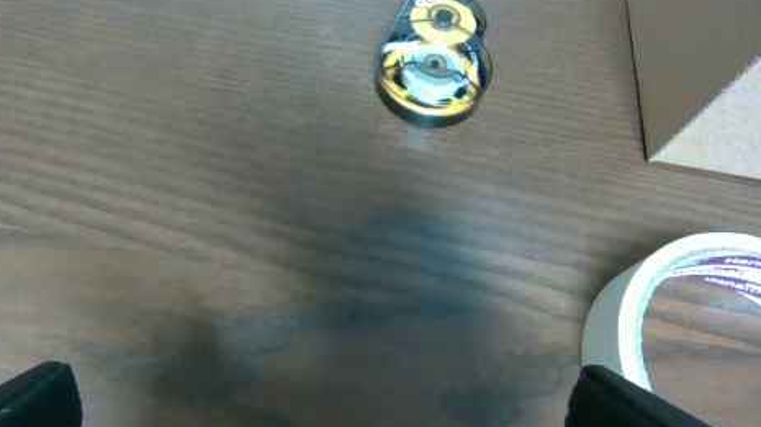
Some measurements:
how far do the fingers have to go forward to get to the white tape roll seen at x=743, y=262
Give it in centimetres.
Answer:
7.8cm
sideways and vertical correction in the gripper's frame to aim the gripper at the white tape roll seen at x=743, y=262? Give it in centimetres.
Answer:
right: 14.1cm, down: 2.2cm
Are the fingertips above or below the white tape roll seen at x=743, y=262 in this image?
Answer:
below
